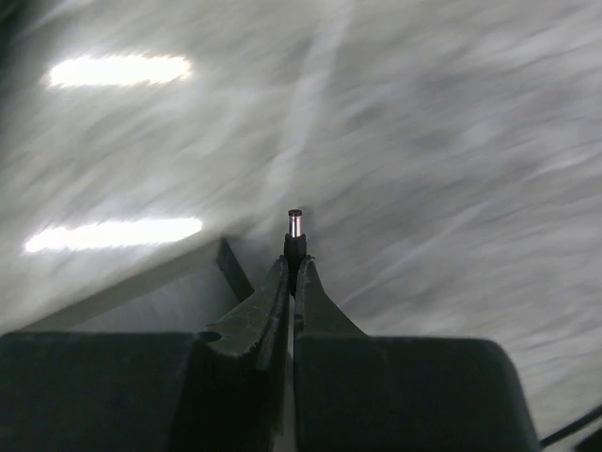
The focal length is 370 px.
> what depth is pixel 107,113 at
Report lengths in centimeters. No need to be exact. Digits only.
13
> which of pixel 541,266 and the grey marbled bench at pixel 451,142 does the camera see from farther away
pixel 541,266
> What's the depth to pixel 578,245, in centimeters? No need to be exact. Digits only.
17
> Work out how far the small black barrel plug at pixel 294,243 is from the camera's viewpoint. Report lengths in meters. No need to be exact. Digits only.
0.14
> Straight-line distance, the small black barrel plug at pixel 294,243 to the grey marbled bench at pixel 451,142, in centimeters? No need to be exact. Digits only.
7
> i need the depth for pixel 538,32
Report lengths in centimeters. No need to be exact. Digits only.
14
